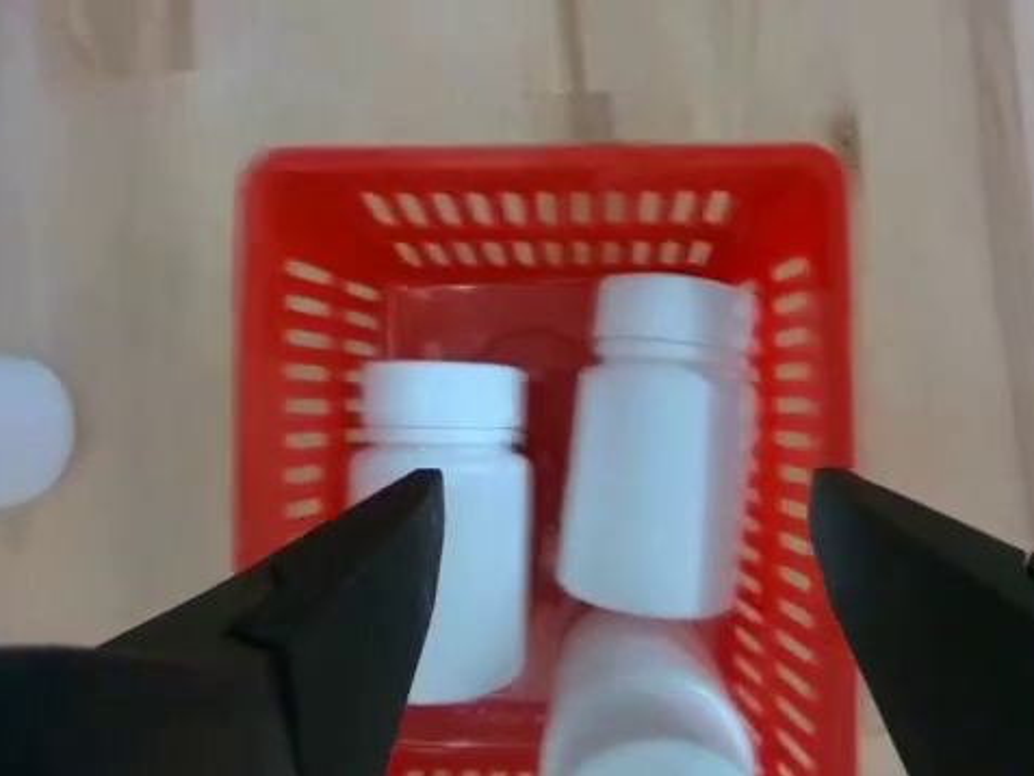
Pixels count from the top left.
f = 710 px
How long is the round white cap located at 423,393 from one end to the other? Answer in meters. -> 0.034
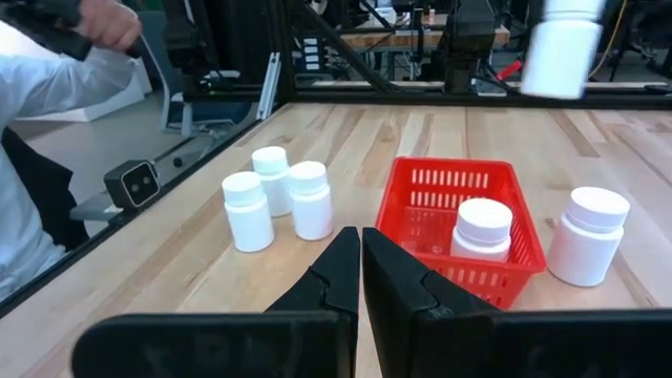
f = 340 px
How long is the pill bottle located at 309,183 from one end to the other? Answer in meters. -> 0.078
